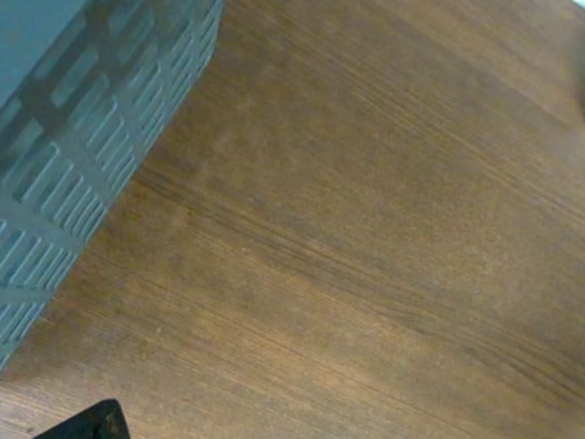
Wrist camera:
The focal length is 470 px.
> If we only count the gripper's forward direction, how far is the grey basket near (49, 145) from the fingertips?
11.5 centimeters along the approach axis.
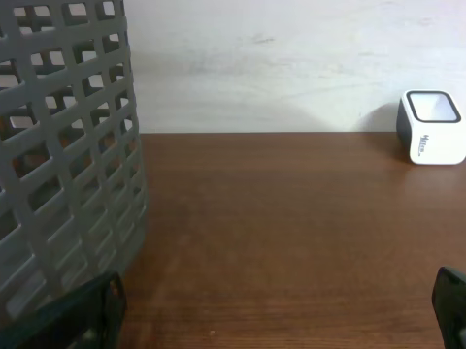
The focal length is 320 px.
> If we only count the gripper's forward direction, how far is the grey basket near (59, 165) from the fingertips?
10.7 centimeters along the approach axis.
